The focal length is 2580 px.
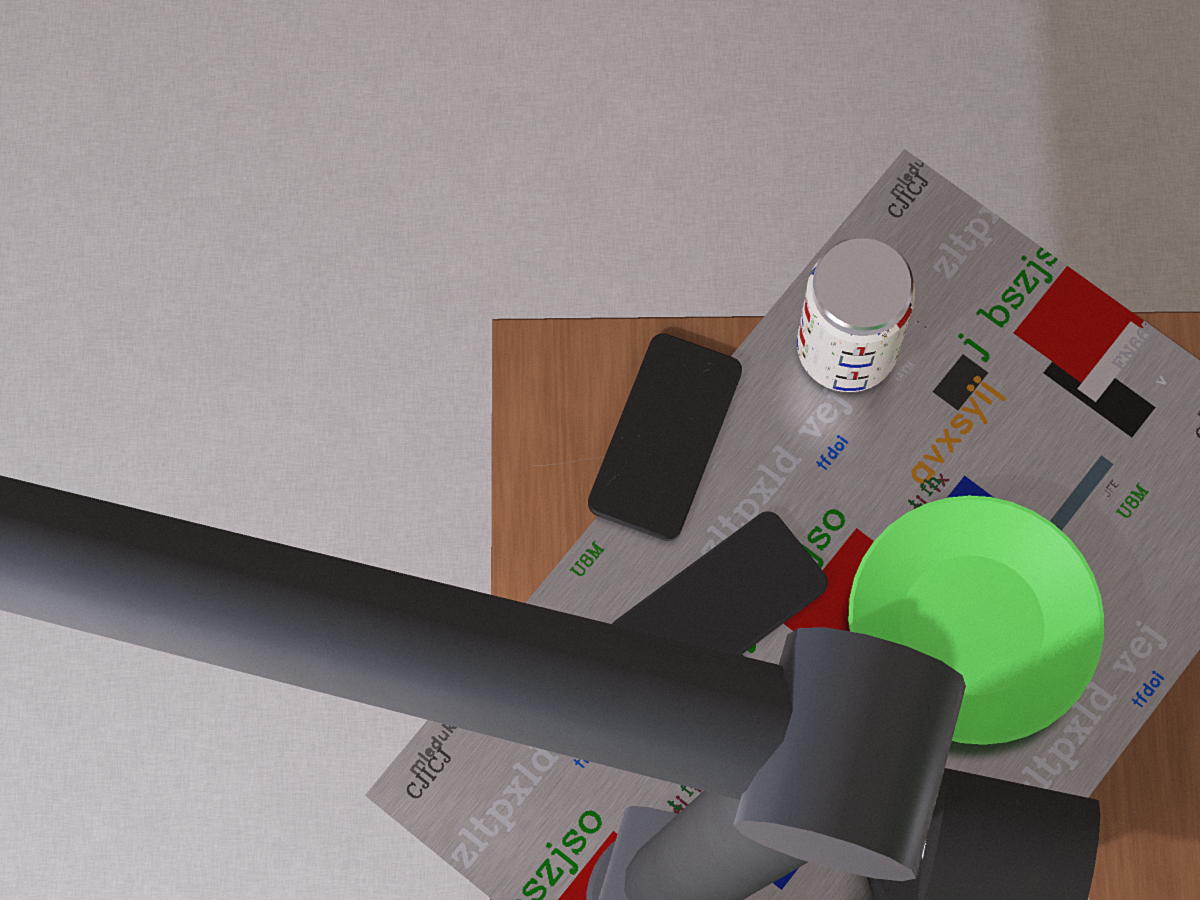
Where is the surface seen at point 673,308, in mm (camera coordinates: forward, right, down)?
(2733, 78, -150)

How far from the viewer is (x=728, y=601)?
1.893 metres

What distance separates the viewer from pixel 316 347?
272.3cm

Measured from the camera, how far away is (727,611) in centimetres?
189.1

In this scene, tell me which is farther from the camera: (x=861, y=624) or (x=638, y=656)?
(x=861, y=624)

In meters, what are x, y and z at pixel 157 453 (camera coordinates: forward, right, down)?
(2.689, -0.461, 0.004)

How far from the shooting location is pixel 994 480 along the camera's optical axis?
75.91 inches

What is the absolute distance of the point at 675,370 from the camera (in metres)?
1.947

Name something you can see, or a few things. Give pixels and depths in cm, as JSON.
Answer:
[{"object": "jar", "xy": [855, 314], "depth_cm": 182.4}, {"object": "plate", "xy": [987, 609], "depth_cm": 189.5}]

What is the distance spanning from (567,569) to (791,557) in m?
0.166

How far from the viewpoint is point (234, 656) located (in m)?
1.202

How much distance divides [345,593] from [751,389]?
0.806m

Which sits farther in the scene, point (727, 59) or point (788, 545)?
point (727, 59)

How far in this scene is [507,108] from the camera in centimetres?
280.3

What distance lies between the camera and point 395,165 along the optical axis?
9.134 ft

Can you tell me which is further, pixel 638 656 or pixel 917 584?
pixel 917 584

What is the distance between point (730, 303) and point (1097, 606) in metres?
0.929

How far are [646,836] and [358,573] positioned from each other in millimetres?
580
